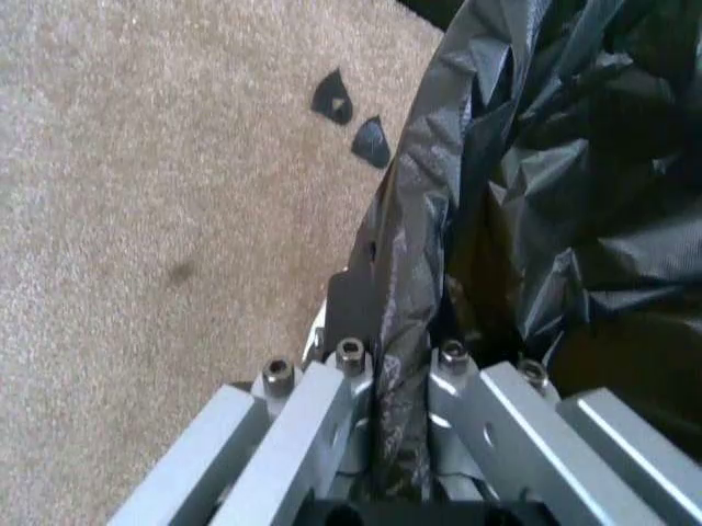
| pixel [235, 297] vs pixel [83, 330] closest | pixel [83, 330] |
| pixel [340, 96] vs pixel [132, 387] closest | pixel [132, 387] |
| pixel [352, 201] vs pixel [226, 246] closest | pixel [226, 246] |
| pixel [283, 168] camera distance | 0.355 m |
